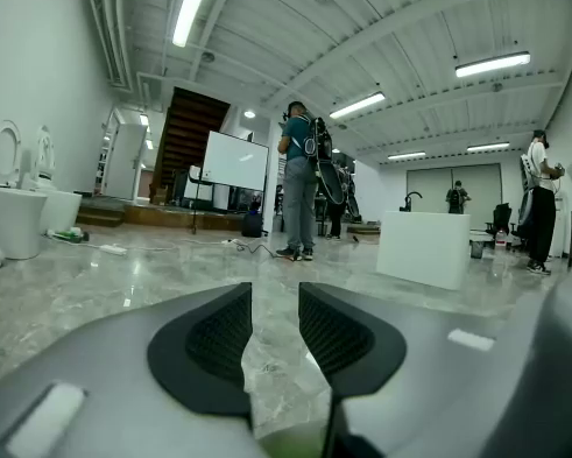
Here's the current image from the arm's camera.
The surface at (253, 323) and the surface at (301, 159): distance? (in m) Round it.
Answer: Approx. 1.40 metres
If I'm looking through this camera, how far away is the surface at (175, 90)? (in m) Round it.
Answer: Approx. 2.38 metres
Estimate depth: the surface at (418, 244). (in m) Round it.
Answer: Approx. 1.25 metres
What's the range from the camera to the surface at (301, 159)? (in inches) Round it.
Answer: Approx. 62 inches
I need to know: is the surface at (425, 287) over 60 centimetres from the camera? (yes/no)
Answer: Yes
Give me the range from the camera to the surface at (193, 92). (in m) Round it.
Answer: Approx. 2.65 metres
